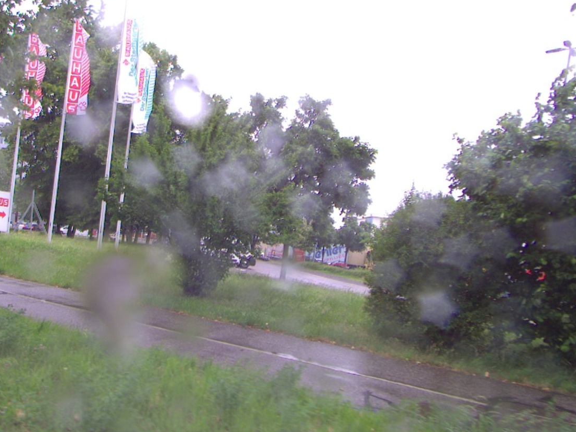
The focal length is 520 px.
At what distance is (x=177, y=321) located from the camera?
9.55 metres

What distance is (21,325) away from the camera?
6534 mm

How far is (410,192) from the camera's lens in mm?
10869

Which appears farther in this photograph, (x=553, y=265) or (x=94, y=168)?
(x=94, y=168)

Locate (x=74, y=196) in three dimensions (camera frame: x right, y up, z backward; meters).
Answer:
(-19.96, 1.88, -46.45)

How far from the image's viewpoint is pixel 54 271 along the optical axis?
14097 mm

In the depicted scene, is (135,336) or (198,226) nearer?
(135,336)

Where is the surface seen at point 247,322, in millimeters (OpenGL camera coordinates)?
(-794, -2014, -9968)

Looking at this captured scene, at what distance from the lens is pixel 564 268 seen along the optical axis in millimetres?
8398

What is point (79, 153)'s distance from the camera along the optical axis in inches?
1708

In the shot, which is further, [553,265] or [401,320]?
[401,320]

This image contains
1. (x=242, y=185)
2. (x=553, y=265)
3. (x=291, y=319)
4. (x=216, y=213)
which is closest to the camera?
(x=553, y=265)

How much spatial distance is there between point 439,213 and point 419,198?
1.51ft

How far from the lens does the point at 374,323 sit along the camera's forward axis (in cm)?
1172

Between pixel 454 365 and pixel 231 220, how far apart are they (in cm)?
608

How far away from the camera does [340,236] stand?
181 feet

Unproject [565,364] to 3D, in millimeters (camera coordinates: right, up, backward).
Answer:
(4695, -2477, -9380)

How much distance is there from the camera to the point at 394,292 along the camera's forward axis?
10306mm

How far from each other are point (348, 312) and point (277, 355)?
5.35 m

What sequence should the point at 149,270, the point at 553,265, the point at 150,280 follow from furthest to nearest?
the point at 149,270
the point at 150,280
the point at 553,265

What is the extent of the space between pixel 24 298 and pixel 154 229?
12.7 ft

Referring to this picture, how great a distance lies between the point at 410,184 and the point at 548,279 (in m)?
2.92

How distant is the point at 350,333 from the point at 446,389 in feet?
11.3
